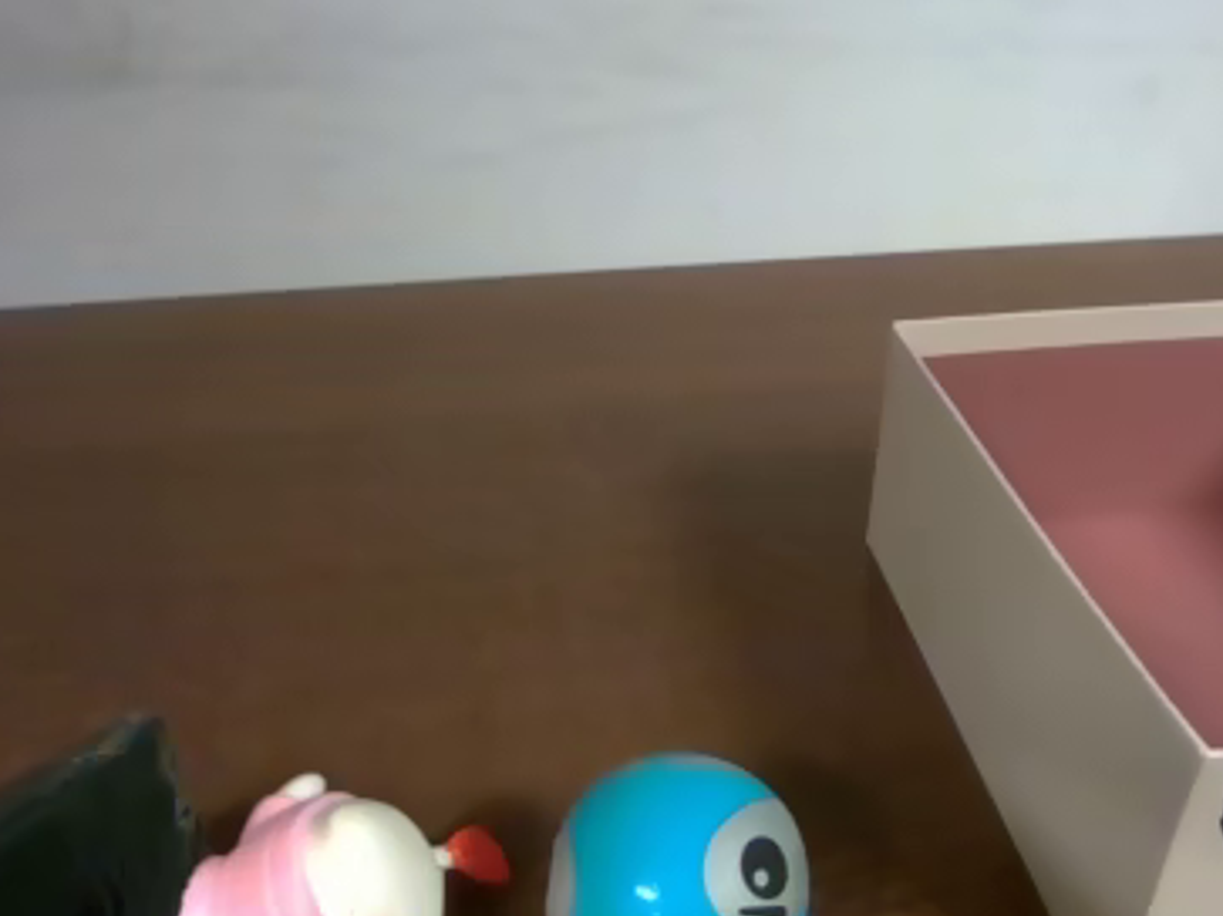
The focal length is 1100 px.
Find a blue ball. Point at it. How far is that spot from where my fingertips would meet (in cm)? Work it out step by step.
Where the fingertips would meet: pixel (710, 770), depth ≈ 9.5 cm
Blue ball: pixel (678, 870), depth ≈ 22.5 cm
Forward = object depth − fingertip depth = 22.5 − 9.5 = 13.0 cm
Right of the fingertips ≈ -0.8 cm
Down from the fingertips ≈ 6.7 cm
Straight-line distance = √(forward² + right² + down²) = √(13.0² + (-0.8)² + 6.7²) = 14.6 cm
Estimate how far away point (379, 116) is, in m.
0.567
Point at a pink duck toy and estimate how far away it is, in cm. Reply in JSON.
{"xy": [331, 897], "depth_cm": 22.8}
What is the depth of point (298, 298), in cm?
58.7
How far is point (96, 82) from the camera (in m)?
0.531
